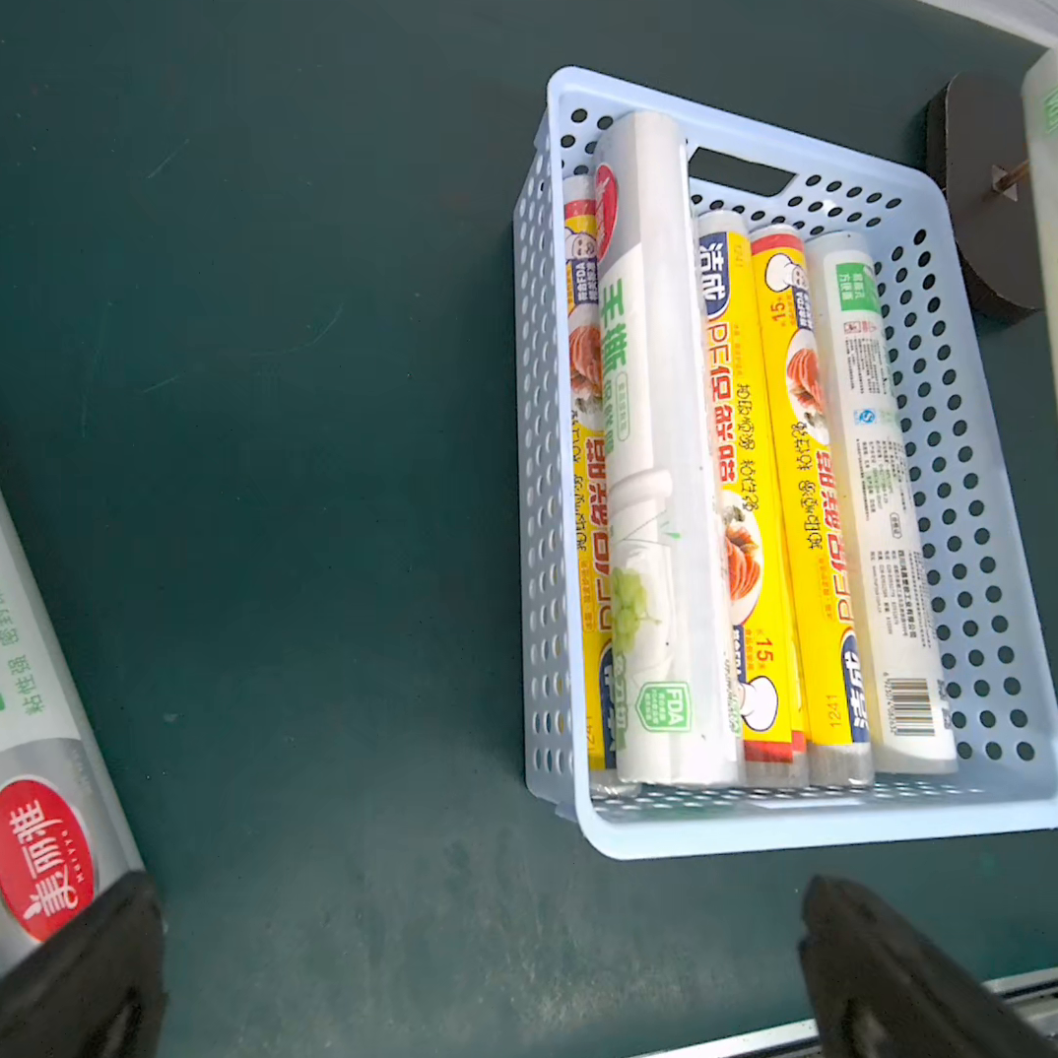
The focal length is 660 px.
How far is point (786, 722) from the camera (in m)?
0.316
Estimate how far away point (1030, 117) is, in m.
0.300
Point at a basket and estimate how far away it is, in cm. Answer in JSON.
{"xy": [978, 578], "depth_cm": 34.8}
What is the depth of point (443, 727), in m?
0.311
